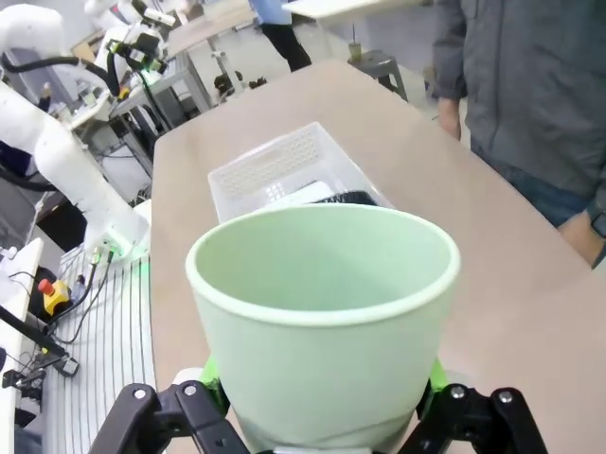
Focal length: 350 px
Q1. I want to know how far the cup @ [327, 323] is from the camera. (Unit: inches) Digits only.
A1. 2.5

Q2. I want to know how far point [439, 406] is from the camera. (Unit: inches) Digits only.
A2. 3.4

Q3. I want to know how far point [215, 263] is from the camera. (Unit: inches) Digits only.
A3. 4.1

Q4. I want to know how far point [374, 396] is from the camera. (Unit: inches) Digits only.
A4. 2.9

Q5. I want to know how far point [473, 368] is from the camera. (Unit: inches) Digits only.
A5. 11.8

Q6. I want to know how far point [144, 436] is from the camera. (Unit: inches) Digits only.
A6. 3.2

